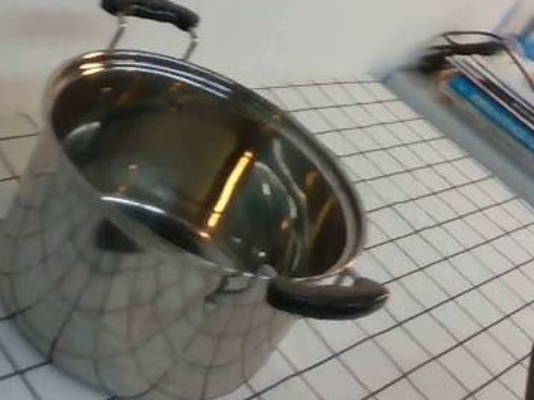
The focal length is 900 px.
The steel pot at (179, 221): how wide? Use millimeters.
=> About 234 mm.
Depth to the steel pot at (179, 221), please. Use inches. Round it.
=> About 26 in.
